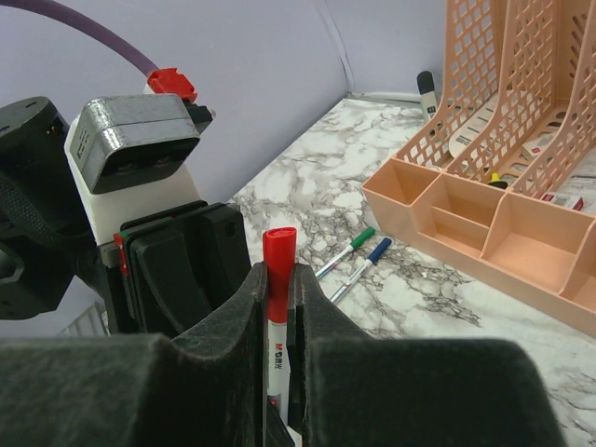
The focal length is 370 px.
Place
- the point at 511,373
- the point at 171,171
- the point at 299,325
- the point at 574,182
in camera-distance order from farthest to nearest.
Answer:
the point at 574,182 > the point at 171,171 > the point at 299,325 > the point at 511,373

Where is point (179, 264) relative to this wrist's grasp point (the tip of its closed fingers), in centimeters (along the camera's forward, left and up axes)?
(2.0, 4.9, 0.0)

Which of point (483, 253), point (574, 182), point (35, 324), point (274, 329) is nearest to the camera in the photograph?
point (274, 329)

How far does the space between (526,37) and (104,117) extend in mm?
500

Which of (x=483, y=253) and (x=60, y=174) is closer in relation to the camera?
(x=60, y=174)

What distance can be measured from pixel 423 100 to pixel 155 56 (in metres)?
0.477

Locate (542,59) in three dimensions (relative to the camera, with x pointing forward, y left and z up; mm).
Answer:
(476, -319, 218)

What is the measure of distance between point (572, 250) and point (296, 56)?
64.4cm

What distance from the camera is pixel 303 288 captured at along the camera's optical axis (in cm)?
11.2

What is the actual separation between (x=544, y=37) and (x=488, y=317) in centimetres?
35.8

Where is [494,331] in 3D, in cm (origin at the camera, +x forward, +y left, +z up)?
(37.6, -20.2, -10.9)

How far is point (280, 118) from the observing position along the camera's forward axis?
82.5 cm

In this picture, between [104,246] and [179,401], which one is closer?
[179,401]

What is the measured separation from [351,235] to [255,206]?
0.240 m

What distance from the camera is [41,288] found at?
0.782ft

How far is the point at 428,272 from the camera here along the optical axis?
1.495 ft

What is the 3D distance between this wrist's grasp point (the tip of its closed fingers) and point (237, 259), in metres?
0.053

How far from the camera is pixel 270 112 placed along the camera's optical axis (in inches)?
31.71

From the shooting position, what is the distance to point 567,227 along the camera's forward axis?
13.68 inches

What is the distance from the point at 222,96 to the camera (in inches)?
28.86

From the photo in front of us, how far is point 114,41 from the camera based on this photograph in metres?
0.170

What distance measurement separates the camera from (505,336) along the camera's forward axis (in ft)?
1.207

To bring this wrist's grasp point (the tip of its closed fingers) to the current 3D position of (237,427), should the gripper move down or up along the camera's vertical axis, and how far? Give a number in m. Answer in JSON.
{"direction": "down", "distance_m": 0.018}

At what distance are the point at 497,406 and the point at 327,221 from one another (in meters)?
0.571

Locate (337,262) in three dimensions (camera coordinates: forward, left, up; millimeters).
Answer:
(530, -55, -53)

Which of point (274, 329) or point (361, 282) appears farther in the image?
point (361, 282)

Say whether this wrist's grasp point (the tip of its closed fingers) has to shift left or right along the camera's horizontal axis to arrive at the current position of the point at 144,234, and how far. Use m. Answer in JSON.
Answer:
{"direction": "left", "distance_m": 0.064}
